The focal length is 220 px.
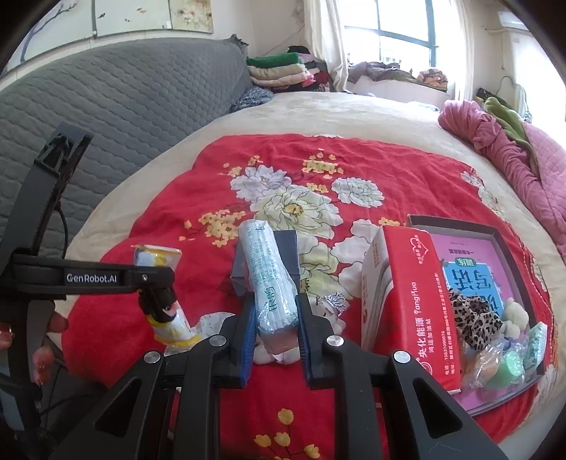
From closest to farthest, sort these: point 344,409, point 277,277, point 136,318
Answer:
point 344,409
point 277,277
point 136,318

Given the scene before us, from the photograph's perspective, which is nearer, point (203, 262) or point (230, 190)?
point (203, 262)

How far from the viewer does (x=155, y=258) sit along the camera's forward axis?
16.9cm

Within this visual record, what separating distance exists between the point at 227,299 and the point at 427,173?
0.528 metres

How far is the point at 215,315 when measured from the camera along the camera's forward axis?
0.820ft

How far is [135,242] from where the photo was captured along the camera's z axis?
0.354 meters

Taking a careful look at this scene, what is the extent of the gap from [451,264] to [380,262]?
18.0cm

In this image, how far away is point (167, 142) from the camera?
2.443 ft

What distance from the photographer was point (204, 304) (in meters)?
0.269

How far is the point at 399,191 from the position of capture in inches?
15.93

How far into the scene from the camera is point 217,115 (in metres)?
1.055

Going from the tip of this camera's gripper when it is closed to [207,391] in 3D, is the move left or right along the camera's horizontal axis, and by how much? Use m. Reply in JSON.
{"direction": "left", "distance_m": 0.022}

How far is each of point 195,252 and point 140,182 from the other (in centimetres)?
40.5

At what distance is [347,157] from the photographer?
0.505 meters

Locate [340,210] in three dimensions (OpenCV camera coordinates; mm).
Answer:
(109, -55, 373)

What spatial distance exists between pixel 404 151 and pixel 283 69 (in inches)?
57.88

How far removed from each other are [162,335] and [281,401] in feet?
0.433

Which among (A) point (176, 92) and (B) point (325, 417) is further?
(A) point (176, 92)

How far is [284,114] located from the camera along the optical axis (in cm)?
90.5

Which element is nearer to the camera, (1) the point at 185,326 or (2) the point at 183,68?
(1) the point at 185,326

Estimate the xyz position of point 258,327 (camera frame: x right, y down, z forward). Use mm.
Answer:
(-10, 42, 103)

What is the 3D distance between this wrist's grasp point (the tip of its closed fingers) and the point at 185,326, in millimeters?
114

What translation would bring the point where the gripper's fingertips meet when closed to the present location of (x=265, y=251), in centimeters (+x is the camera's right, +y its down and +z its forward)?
(-0.9, -3.1, 0.2)

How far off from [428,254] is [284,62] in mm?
1890

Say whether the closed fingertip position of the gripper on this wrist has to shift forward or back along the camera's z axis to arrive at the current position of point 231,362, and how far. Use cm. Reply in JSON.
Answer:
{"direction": "back", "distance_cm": 6.1}

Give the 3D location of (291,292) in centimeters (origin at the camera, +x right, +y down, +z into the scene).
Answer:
(0.7, 2.7, 11.7)

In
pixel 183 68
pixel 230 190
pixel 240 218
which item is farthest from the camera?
pixel 183 68
